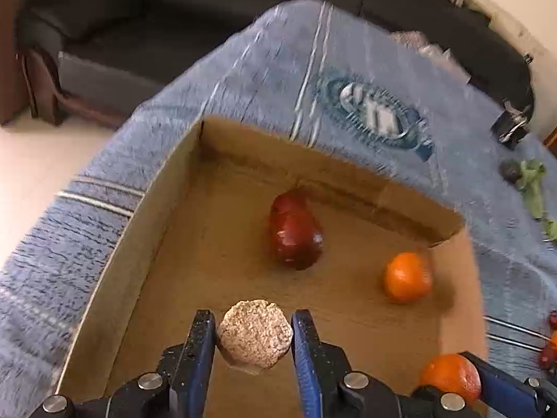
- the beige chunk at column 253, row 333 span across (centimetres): 2.7
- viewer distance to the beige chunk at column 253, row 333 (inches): 4.3
